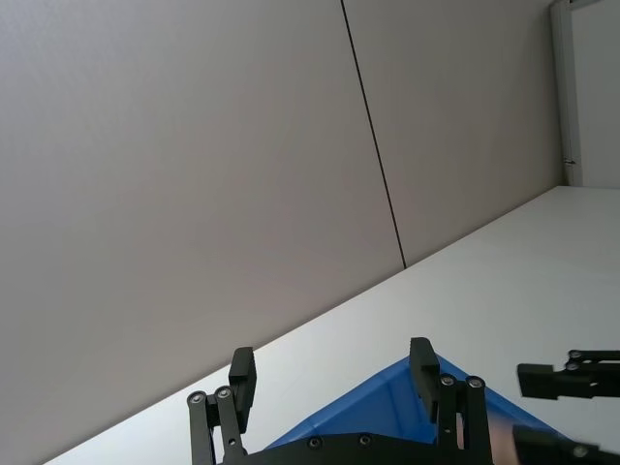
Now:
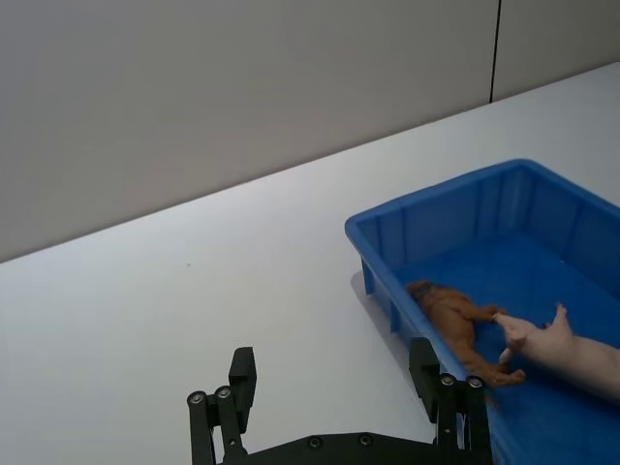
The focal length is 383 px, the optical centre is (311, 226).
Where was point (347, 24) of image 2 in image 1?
[256, 233]
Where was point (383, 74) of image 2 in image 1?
[298, 265]
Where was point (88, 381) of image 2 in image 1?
out of view
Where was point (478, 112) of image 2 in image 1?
[395, 280]
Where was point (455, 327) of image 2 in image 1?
out of view
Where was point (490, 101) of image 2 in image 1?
[405, 266]
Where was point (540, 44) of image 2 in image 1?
[432, 214]
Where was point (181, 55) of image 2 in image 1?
[98, 290]
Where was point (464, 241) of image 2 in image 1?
hidden
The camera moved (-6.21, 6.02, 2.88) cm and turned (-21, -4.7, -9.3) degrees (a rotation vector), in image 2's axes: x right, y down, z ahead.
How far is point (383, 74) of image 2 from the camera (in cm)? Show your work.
Same point in image 1: (298, 265)
Lens distortion: small
With the camera's turn undone = (298, 265) rotated by (21, 4.7, 9.3) degrees = (335, 122)
Parallax in x = 335 - 383 = -48 px
Pixels from centre = 335 - 311 = 24 px
Depth = (focal length * move right - pixels from centre * move ahead) / parallax = (383 * (-6.21) - 24 * 2.88) / (-48) = (-2378.43 - 69.12) / (-48) = -2447.55 / (-48) = 51.0 cm
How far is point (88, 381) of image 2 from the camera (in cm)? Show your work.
Same point in image 1: out of view, so can't triangulate
Estimated depth: about 30.0 cm
